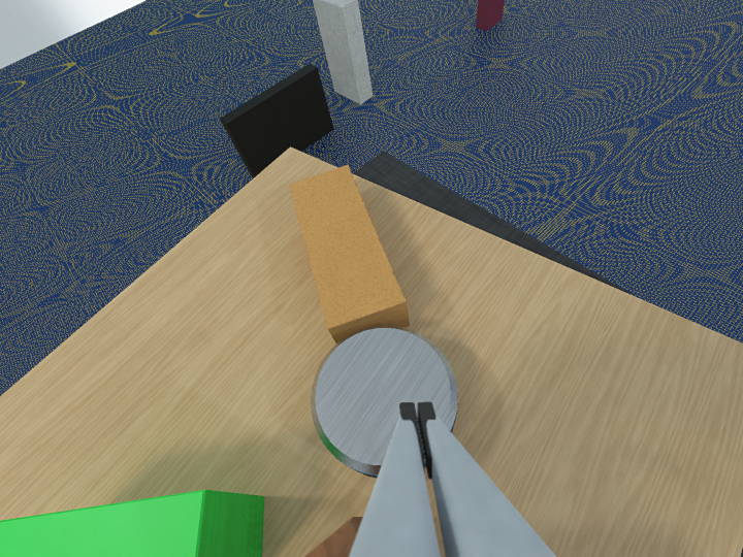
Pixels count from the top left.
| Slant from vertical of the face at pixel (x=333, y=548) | 90° |
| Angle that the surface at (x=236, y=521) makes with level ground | 90° |
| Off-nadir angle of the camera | 34° |
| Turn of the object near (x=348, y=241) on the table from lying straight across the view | 73° |
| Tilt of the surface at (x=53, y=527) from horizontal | 0° |
